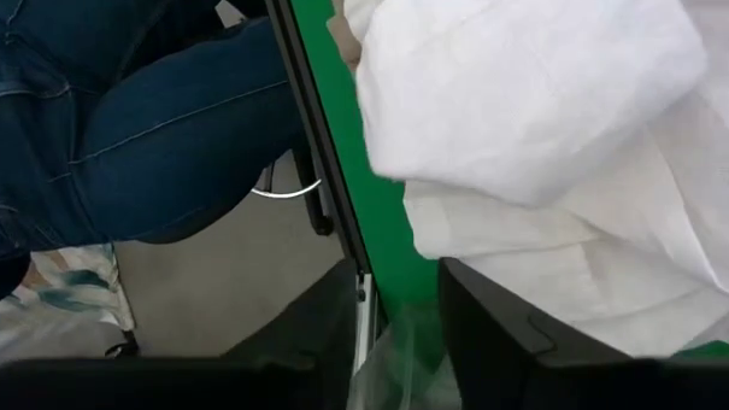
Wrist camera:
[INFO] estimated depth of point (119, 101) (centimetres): 48.6
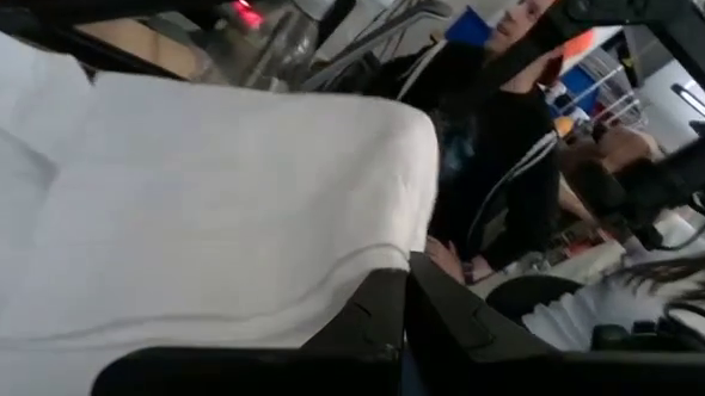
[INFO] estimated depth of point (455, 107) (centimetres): 54.5
